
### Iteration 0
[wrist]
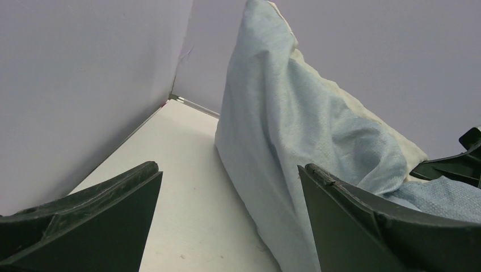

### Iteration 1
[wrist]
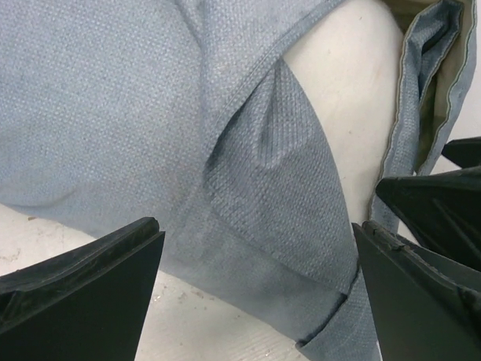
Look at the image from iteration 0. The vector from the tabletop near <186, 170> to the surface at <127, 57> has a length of 10.5 in.
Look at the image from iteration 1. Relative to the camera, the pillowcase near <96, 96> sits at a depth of 8.1 in.
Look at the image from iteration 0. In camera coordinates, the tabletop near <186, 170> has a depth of 22.4 in.
